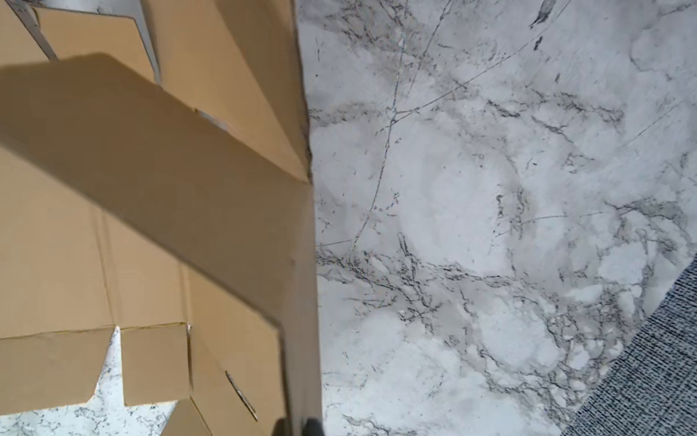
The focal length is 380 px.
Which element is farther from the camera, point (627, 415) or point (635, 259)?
point (627, 415)

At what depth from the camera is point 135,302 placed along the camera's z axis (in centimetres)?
24.0

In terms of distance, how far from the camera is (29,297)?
21.6cm

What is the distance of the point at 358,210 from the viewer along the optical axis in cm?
28.0

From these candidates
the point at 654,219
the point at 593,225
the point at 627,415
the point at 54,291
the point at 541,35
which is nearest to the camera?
the point at 54,291

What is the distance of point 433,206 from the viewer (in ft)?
0.989

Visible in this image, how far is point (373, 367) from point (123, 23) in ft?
0.951

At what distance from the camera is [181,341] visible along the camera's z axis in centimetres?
25.6

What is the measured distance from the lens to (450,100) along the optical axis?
28.2 cm

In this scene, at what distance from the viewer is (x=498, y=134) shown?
0.304 m

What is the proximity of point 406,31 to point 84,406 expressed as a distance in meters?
0.329

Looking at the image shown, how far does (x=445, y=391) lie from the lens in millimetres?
363

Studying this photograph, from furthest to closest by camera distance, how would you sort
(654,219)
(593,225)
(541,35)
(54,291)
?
(654,219), (593,225), (541,35), (54,291)

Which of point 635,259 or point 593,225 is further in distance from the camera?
point 635,259

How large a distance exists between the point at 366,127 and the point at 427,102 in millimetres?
47

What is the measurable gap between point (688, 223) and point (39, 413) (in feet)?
1.895

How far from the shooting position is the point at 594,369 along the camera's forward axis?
0.426 meters

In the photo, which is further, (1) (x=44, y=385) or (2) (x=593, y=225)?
(2) (x=593, y=225)

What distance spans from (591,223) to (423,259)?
0.163 metres

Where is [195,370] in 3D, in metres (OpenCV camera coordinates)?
(-0.112, 0.103, 0.260)

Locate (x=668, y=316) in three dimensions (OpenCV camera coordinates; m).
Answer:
(0.350, 0.103, 0.464)

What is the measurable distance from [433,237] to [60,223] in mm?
260

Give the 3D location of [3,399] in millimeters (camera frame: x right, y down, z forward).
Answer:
(-226, 111, 220)
